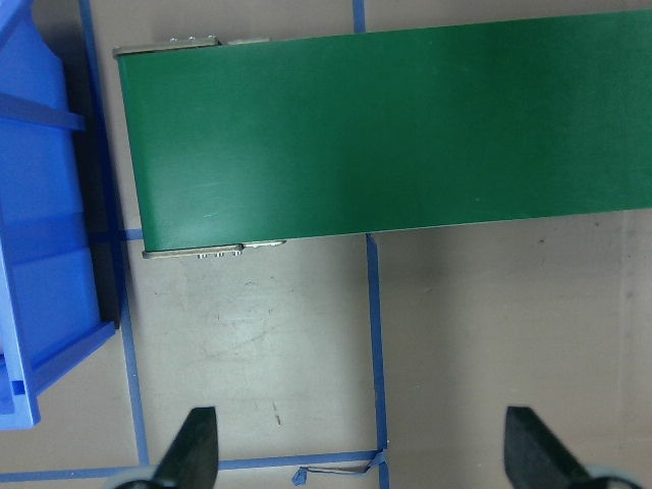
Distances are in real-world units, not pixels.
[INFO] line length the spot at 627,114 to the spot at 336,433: 38 cm
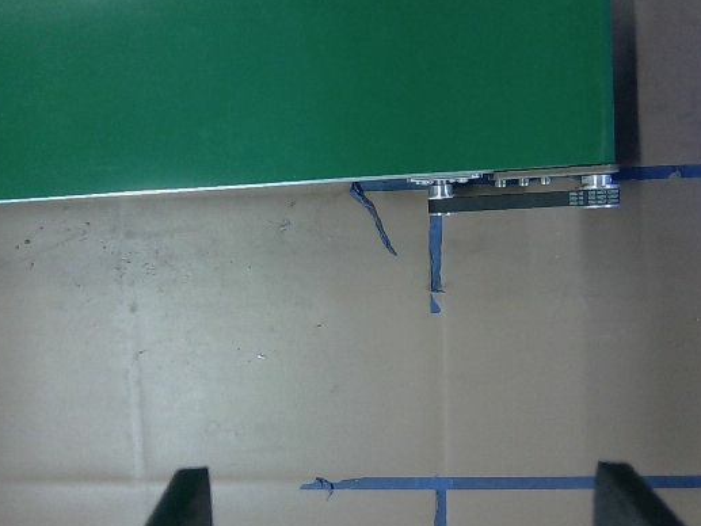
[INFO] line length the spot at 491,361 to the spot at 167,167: 28 cm
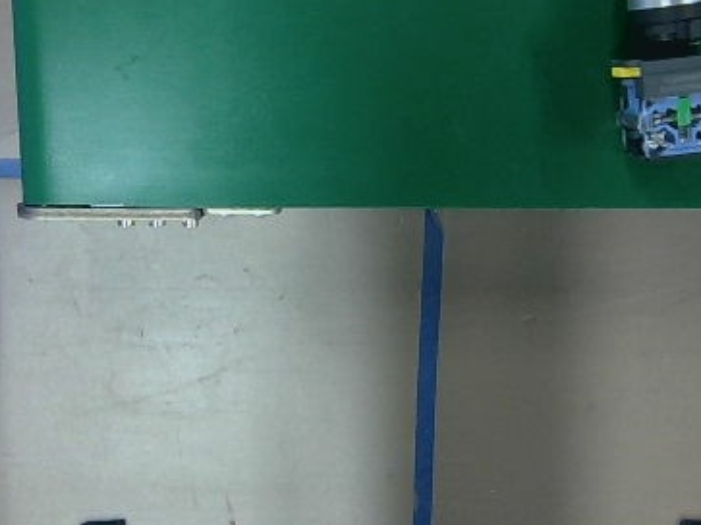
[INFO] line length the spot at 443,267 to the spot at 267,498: 16 cm
